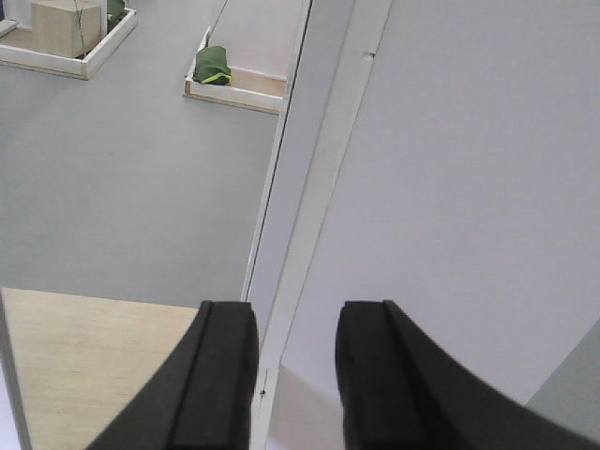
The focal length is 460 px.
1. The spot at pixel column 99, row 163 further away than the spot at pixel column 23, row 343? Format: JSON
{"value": true}
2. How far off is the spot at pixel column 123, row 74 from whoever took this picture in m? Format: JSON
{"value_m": 2.65}
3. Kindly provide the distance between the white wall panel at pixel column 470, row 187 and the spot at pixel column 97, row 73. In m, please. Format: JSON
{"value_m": 2.58}
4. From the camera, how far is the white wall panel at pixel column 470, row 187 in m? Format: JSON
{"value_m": 0.48}
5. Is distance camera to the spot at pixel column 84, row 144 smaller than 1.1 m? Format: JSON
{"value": false}
